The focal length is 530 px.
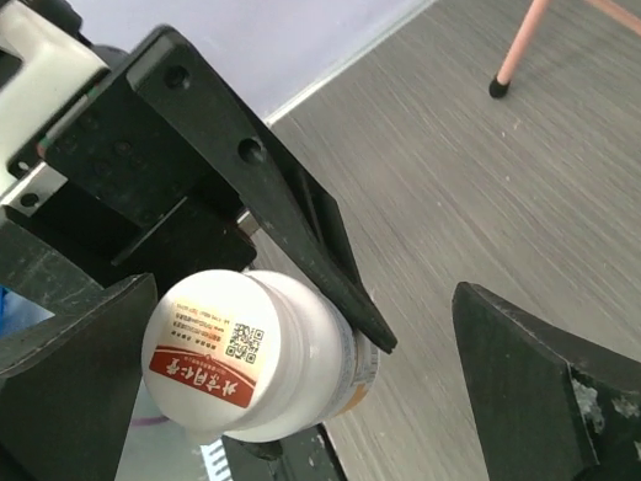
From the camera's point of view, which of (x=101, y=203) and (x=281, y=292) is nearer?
(x=281, y=292)

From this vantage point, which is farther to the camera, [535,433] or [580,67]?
[580,67]

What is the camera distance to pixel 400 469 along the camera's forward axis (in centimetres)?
46.5

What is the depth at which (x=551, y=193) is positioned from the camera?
1.682 feet

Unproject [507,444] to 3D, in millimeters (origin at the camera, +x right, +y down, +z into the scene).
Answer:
(38, 41, 109)

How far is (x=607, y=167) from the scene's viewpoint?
50.0 cm

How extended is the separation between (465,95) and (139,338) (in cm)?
55.5

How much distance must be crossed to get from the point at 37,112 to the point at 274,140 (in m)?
0.079

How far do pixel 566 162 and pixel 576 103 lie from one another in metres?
0.071

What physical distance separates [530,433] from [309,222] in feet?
0.365

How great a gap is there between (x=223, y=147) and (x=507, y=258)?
39.6 centimetres

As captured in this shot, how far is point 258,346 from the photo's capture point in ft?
0.398

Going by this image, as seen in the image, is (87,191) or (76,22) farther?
(76,22)

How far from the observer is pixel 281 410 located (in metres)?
0.130

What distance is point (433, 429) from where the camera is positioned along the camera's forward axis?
46.7 cm

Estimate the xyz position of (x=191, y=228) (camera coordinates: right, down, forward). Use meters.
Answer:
(-0.051, -0.005, 0.209)

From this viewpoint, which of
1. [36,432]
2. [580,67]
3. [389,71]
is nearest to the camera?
[36,432]

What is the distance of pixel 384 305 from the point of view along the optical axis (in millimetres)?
541

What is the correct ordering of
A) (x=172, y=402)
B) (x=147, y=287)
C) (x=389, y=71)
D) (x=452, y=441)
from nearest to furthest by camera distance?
(x=172, y=402)
(x=147, y=287)
(x=452, y=441)
(x=389, y=71)

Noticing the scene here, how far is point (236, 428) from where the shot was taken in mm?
124

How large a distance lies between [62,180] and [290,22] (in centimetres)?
61.0

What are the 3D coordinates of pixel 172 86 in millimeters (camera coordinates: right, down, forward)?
(-46, -48, 165)

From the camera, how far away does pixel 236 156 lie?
6.76 inches
